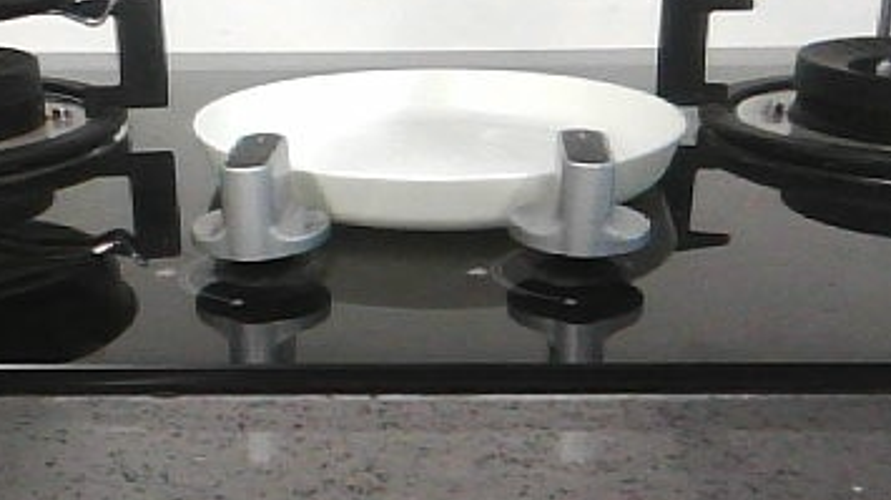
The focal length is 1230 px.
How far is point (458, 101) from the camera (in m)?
0.548
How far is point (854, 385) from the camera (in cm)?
30.9
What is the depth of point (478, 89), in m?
0.546
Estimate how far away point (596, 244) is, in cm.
34.6
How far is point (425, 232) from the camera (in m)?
0.396
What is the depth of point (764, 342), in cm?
85.0
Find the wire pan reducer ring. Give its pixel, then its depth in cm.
(109, 8), 51.7 cm
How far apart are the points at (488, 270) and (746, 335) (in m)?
0.498
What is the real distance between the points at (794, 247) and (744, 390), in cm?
56.1
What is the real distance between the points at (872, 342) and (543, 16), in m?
0.323
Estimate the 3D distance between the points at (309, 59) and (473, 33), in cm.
10.5
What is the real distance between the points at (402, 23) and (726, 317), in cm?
29.4
